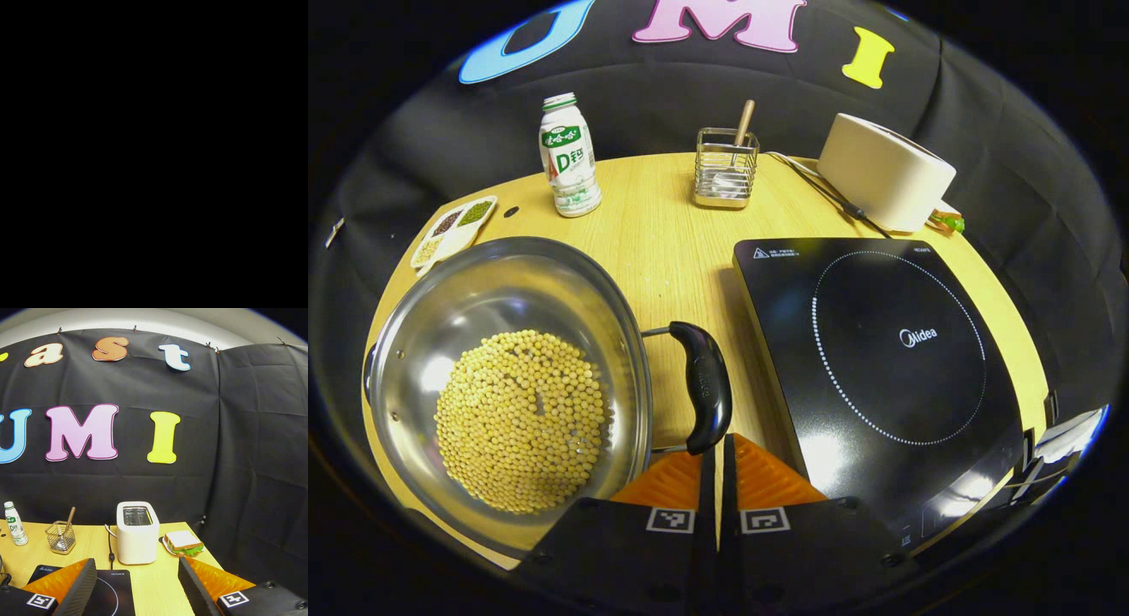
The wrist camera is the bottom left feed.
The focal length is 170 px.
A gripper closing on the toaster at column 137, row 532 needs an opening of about 120 mm.
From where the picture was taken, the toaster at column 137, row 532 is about 450 mm away.
